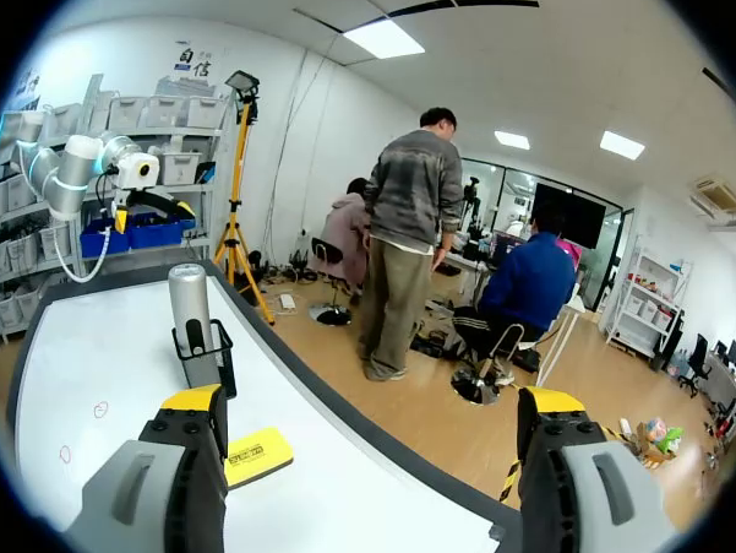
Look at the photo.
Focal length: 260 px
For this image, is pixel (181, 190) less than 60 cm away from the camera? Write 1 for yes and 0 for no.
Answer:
0
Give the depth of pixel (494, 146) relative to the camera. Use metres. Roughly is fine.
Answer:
4.34
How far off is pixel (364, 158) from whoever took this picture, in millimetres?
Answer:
3335
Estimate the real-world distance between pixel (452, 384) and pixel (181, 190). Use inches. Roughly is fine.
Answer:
92
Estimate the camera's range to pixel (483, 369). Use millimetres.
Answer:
1496
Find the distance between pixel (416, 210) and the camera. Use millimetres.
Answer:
1200
